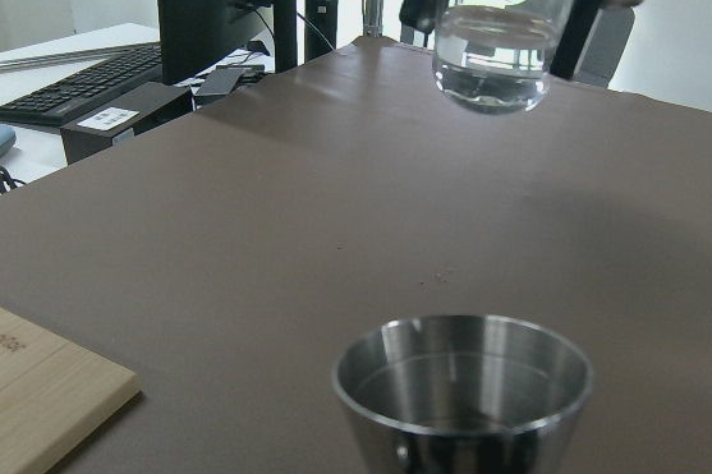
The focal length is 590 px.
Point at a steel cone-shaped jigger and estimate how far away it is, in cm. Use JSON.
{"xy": [464, 404], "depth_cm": 13.5}
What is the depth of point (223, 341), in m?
0.47
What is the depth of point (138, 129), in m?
0.89
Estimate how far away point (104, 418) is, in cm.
39.2
